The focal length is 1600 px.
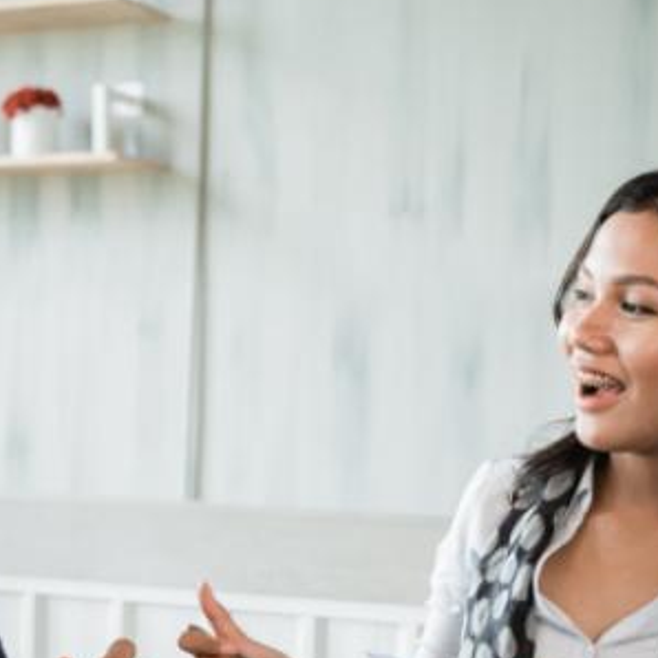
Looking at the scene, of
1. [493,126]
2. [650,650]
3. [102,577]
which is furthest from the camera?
[493,126]

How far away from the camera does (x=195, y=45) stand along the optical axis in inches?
189

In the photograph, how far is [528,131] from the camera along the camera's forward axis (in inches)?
178

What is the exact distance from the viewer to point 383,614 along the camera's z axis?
2752 millimetres

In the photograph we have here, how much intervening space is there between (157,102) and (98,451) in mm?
1061

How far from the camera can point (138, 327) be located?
15.9 ft

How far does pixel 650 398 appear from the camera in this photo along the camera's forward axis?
2.03 m

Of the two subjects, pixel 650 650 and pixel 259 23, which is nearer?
pixel 650 650

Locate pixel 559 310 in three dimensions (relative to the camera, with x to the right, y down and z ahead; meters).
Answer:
(0.32, -0.02, 2.22)

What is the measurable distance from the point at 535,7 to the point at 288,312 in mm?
1094

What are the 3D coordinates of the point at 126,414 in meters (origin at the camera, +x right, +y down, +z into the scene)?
(-0.61, 0.26, 4.86)

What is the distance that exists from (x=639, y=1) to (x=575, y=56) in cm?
22

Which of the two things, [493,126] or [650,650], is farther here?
[493,126]

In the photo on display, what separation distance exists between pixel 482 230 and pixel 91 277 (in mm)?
1207

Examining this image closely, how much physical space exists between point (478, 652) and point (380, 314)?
2.62 m

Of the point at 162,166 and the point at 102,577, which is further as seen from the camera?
the point at 162,166

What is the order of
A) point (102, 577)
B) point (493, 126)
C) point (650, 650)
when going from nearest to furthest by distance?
point (650, 650) → point (102, 577) → point (493, 126)

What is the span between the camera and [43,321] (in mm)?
4948

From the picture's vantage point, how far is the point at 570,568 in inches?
83.1

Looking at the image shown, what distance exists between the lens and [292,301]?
472 cm

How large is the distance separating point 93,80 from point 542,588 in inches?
124

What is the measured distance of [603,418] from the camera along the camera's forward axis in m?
2.04

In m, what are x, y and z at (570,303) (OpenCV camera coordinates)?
(0.33, -0.03, 2.18)
